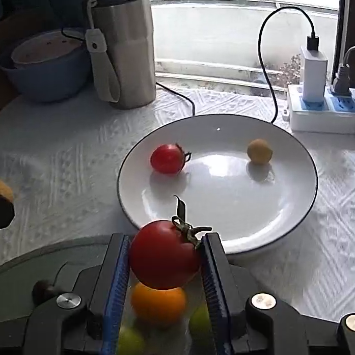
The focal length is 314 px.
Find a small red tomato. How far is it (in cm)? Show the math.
Location: (168, 159)
Endpoints: (154, 149), (182, 169)
Size in pixels = sqrt((182 - 154)^2 + (169 - 149)^2) = 34 px
Actual size ≈ 3.3 cm
Distance = focal length * actual size / size in pixels = 314 * 3.3 / 34 = 30.5 cm
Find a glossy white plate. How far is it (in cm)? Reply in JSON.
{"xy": [270, 214], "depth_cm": 25.6}
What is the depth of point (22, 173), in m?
0.345
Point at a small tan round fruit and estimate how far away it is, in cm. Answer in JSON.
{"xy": [258, 151], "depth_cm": 29.5}
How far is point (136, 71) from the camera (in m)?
0.393
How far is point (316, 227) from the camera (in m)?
0.243
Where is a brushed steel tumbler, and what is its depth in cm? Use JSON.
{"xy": [123, 45], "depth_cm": 36.4}
